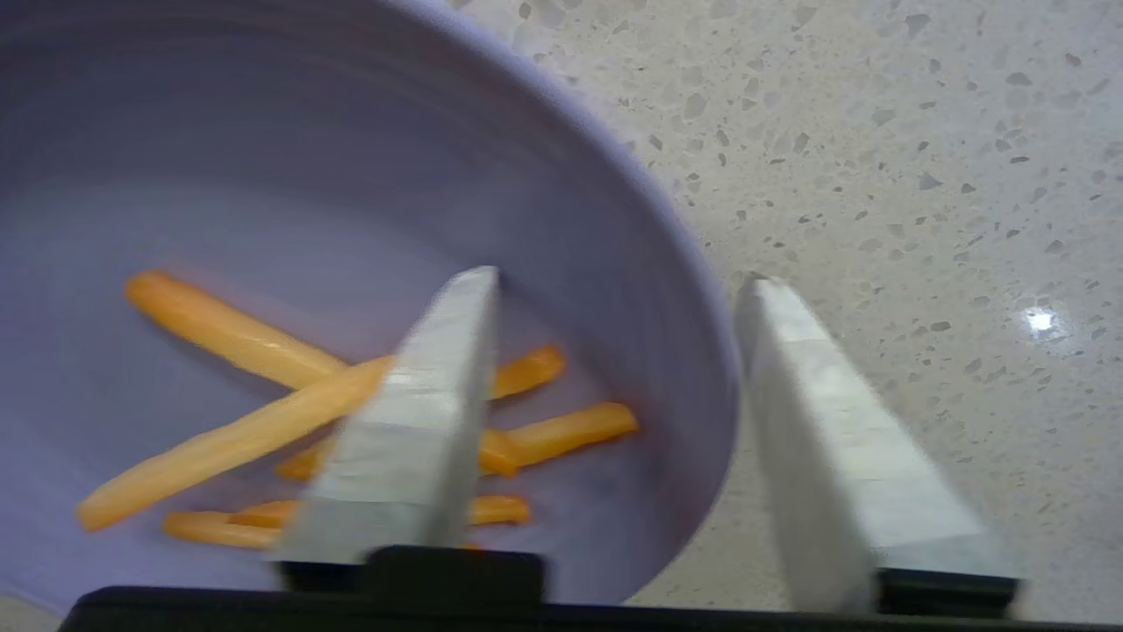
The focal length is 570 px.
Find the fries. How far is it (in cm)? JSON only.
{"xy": [229, 333], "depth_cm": 12.7}
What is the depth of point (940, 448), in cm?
17.1
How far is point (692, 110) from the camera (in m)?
0.110
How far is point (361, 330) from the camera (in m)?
0.131
